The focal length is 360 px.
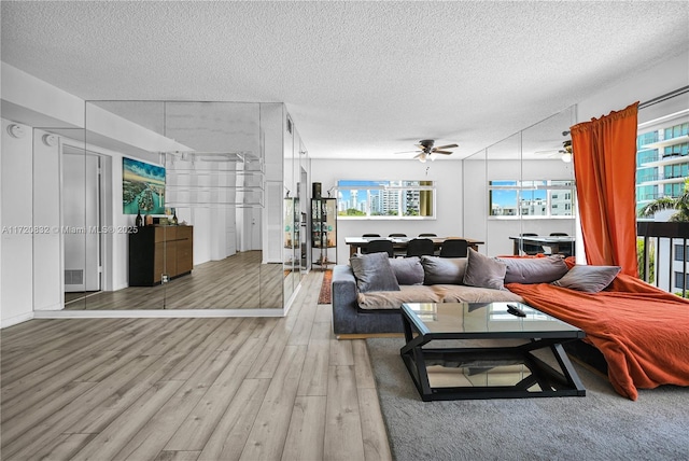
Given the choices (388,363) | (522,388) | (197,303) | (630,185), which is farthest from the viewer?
(197,303)

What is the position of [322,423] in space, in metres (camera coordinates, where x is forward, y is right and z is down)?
(2.03, -0.12, 1.09)

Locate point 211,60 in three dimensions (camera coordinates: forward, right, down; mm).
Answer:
(3240, -1196, -1526)

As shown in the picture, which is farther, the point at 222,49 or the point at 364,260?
the point at 364,260

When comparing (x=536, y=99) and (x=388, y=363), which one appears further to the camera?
(x=536, y=99)

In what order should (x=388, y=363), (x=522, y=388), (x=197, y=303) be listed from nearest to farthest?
(x=522, y=388) → (x=388, y=363) → (x=197, y=303)

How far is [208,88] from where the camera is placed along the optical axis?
3.92 m

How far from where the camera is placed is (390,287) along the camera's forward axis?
3809 mm

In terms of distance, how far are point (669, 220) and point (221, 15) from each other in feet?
15.9

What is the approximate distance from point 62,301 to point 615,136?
6579 mm

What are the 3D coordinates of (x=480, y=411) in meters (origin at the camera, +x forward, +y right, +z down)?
(2.15, 0.81, 1.08)

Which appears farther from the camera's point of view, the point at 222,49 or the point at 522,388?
the point at 222,49

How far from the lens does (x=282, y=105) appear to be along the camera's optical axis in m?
4.40

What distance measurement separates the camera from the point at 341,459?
1.72 meters

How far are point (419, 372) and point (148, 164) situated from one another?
3.98 m

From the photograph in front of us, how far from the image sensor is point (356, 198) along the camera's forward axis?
870 cm

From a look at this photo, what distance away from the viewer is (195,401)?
2289 millimetres

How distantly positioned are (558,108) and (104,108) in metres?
5.72

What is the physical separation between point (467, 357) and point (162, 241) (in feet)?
11.9

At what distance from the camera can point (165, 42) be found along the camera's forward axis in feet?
9.55

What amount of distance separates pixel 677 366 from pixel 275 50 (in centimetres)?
376

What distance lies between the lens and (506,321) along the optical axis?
2680mm

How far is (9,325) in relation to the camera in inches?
153
